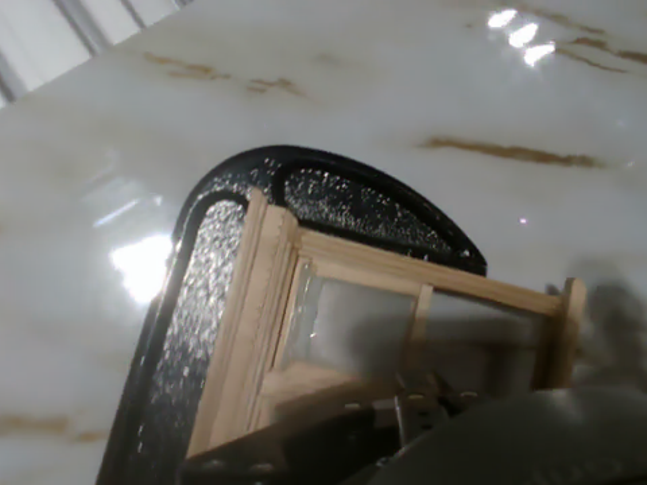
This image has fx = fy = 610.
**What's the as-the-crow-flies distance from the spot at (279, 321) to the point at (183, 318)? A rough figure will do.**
4 centimeters

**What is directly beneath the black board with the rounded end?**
A pale, marble-look surface

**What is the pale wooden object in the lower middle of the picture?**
It is a small wooden window frame with clear panes.

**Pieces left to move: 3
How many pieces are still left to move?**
3 pieces

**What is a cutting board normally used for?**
It gives you a protective surface for chopping and slicing food.

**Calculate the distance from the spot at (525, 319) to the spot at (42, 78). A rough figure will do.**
25 centimeters

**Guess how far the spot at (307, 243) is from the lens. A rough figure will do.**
26 centimeters

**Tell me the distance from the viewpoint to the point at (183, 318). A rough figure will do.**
27 centimeters

